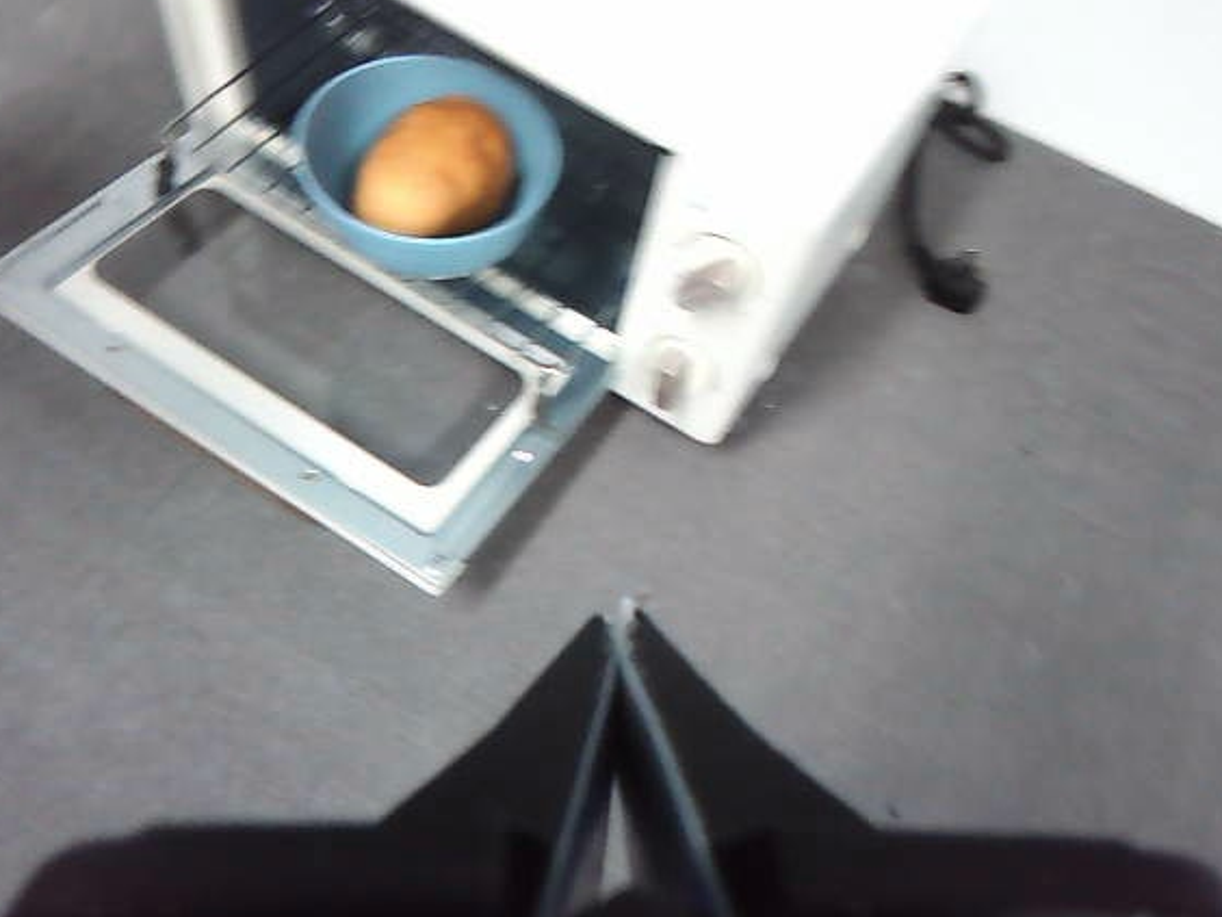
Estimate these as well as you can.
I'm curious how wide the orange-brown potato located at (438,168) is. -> around 7.7 cm
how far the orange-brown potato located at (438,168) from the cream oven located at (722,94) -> around 13.2 cm
